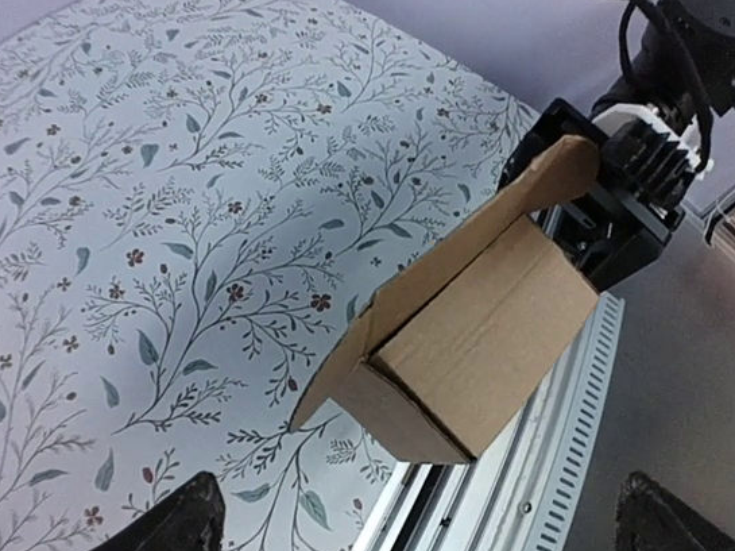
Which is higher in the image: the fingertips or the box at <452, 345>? In the image, the box at <452, 345> appears higher than the fingertips.
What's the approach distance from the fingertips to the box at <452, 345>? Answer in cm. Measured along the approach axis, the fingertips are short of the box at <452, 345> by 8.8 cm.
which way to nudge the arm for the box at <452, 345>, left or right To center on the box at <452, 345>, the arm must translate right.
